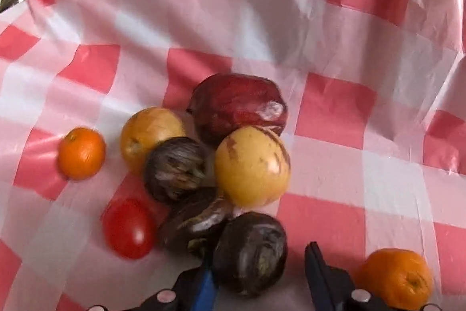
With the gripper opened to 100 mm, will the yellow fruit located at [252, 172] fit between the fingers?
Yes.
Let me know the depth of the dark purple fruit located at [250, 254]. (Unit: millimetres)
Roughly 98 mm.
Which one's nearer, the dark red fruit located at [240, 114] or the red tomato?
The red tomato.
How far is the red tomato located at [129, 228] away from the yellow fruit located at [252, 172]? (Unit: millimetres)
Roughly 69 mm.
